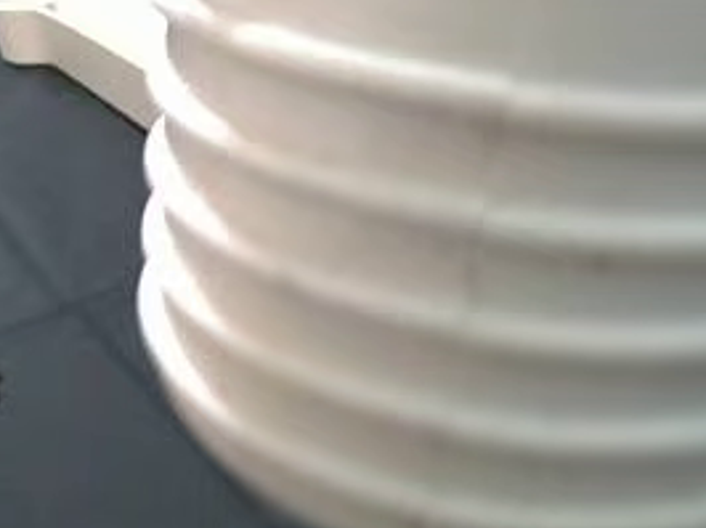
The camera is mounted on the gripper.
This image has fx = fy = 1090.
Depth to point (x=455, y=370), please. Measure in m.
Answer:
0.065 m
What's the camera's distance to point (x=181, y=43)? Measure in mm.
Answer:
67 mm
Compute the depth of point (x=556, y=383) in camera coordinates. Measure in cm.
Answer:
6.4 cm
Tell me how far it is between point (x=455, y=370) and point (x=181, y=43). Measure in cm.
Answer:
2.6 cm
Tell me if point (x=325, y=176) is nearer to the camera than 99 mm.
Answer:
yep
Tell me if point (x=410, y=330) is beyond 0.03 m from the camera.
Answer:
yep
